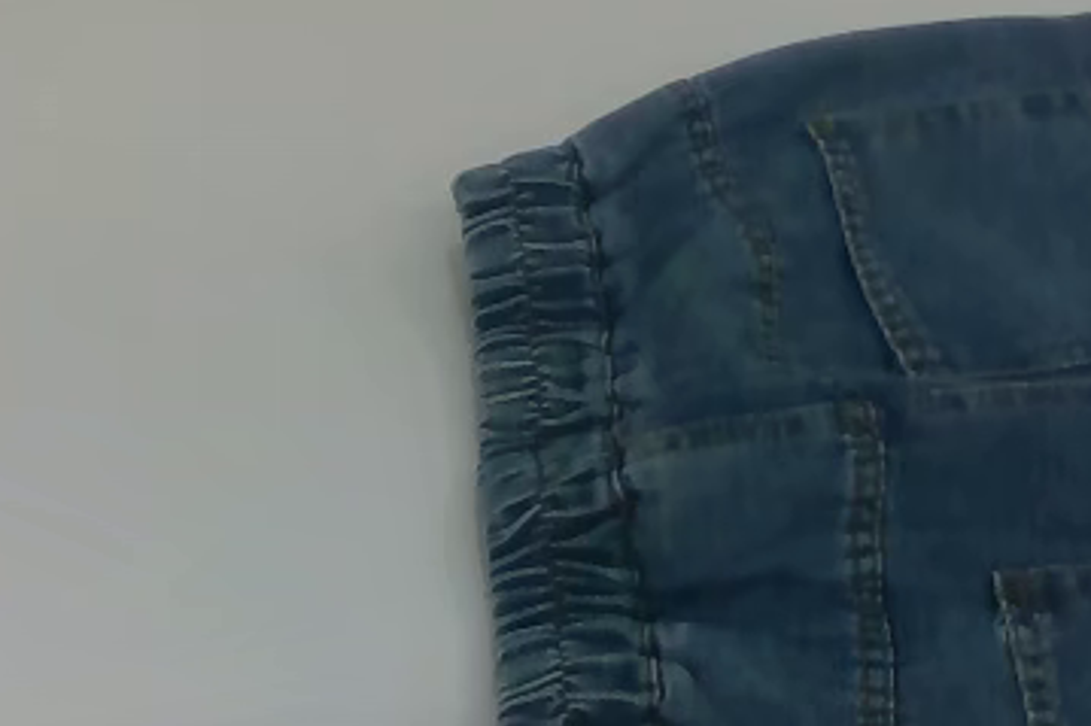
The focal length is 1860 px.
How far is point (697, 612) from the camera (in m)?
0.507
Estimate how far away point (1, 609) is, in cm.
52.6
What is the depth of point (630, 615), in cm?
50.7
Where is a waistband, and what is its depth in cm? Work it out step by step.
Position in the image: (560, 527)
Edge pixels: (483, 524), (631, 507)
Span in the image = sqrt((631 - 483)**2 + (524 - 507)**2) = 149 px
Physical span ~ 4.2 cm
Depth = focal length * physical span / span in the image = 1860 * 4.2 / 149 = 52.4 cm
